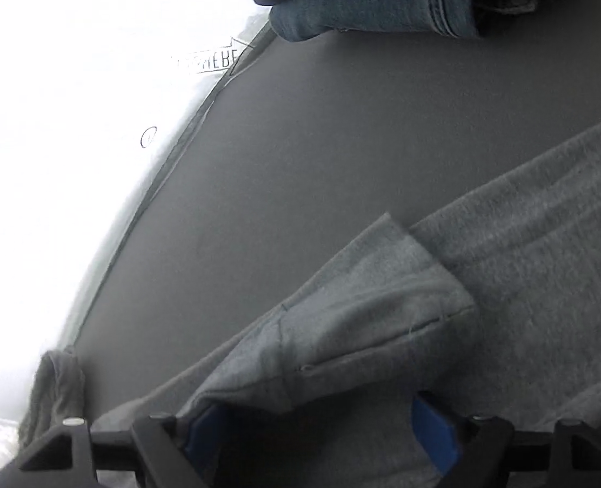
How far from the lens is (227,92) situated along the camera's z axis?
1.615ft

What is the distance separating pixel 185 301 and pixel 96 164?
229 mm

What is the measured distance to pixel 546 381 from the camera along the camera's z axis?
11.6cm

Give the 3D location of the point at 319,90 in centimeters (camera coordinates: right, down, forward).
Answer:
(1.5, -13.4, 33.4)

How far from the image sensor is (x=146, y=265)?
39.9 centimetres

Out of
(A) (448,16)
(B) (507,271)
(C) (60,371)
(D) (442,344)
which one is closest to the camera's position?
(D) (442,344)

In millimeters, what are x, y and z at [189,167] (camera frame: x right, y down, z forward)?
(-127, -90, 447)

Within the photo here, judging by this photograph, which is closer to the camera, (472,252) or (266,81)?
(472,252)

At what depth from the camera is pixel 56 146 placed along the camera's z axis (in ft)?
1.239

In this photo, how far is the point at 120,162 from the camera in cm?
44.4

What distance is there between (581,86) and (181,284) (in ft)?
1.047

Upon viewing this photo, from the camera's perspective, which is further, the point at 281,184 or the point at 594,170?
the point at 281,184

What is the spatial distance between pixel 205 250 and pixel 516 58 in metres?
0.270

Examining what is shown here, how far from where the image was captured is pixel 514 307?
0.137 m

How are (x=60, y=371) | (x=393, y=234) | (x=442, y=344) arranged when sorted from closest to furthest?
(x=442, y=344), (x=393, y=234), (x=60, y=371)

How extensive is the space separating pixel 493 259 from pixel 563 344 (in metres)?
0.047

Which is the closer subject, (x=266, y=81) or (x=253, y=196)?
(x=253, y=196)

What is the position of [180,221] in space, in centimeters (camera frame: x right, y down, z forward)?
(-11.9, -2.5, 38.9)

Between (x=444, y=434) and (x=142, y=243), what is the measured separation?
407 mm

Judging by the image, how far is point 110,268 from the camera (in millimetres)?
475

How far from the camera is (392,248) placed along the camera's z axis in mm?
177

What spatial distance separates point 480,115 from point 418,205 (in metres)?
0.066

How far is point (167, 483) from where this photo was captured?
0.059 meters
